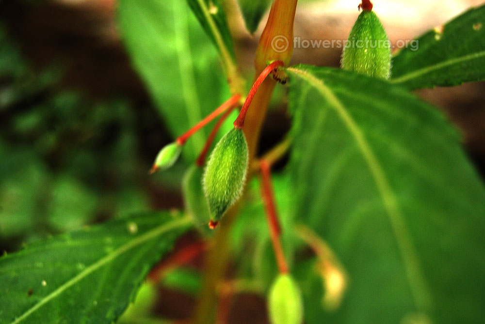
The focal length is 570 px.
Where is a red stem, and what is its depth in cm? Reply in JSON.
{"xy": [272, 216], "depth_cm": 11.8}
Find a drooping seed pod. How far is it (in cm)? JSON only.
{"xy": [225, 173], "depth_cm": 9.3}
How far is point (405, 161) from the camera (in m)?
0.079
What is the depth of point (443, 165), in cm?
7.6
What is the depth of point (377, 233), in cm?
7.7
